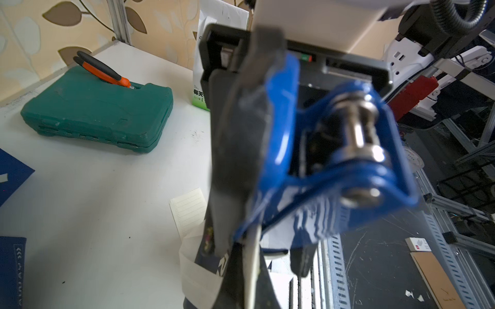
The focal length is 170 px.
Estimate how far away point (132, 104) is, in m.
0.413
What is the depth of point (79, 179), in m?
0.342
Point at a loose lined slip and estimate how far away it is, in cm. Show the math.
Position in the image: (187, 211)
Opposite edges: (182, 195), (195, 226)
Size in pixels = √((195 − 182)² + (226 − 195)²) = 34 px
True size ≈ 7.0 cm
Distance from the camera = focal length × true size ÷ size in pixels = 170 × 7.0 ÷ 34 = 35.0 cm
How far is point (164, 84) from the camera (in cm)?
57.1
